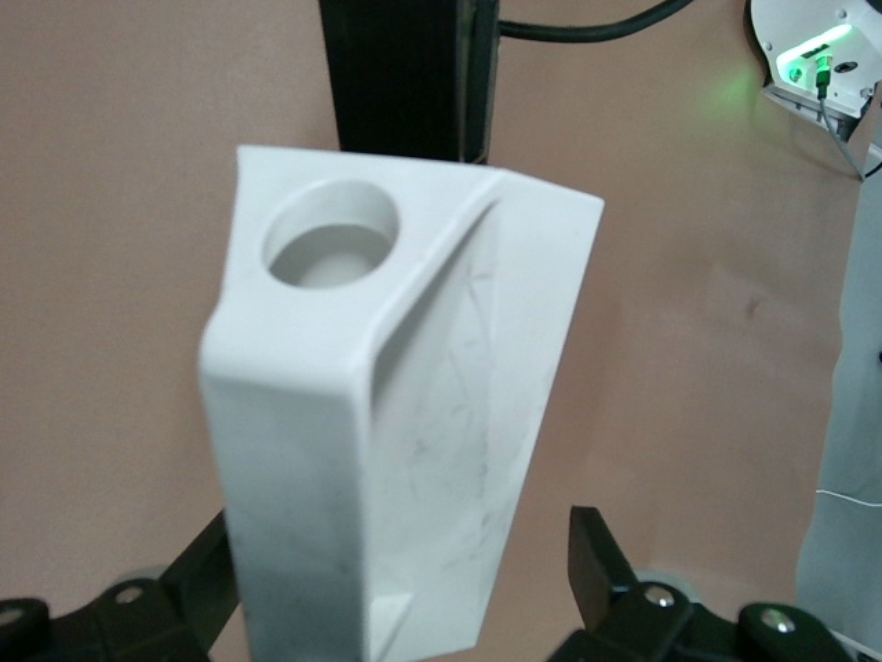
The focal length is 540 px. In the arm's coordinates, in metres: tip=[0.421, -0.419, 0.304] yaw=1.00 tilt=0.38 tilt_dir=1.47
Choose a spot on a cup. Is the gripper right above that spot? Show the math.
Cup: pixel (401, 386)
Going straight down, the gripper lands at: (411, 539)
Error right in the image: about -0.023 m
Error up in the image: about 0.047 m
Image right, in the arm's axes = (cos(yaw), sin(yaw)) = (cos(1.00), sin(1.00)) = (0.540, 0.841)
Image up, in the arm's axes = (-sin(yaw), cos(yaw)) = (-0.841, 0.540)
Move = error right * image right + error up * image up = -0.023 * (0.540, 0.841) + 0.047 * (-0.841, 0.540) = (-0.052, 0.006) m
Target = tip + move = (0.421, -0.419) + (-0.052, 0.006) = (0.369, -0.413) m
Length of the move = sqrt((-0.052)^2 + 0.006^2) = 0.052 m
Lined up (within 0.02 m)? 0.052 >= 0.02, so no
